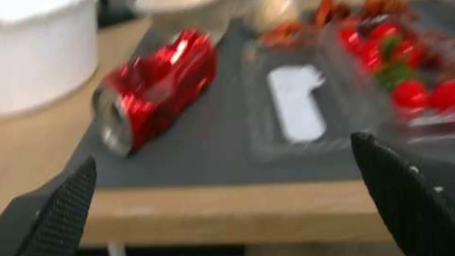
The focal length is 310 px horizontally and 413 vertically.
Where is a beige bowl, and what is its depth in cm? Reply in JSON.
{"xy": [195, 7], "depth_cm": 39.7}
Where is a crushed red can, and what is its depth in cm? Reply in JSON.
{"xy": [139, 98], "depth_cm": 28.7}
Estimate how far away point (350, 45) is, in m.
0.344
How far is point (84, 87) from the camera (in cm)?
44.5
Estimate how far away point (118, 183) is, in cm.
27.6
